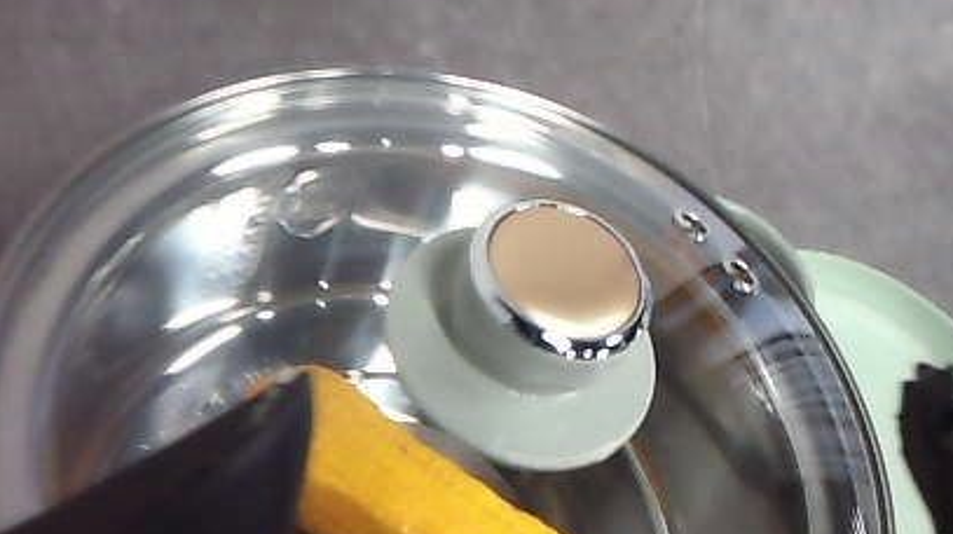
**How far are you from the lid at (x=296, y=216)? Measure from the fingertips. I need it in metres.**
Around 0.224 metres

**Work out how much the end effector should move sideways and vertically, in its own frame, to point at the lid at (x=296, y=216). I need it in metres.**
Left 0.099 metres; down 0.053 metres

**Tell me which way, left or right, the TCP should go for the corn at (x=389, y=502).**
Left

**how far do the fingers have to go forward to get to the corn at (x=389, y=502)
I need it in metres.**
Around 0.131 metres

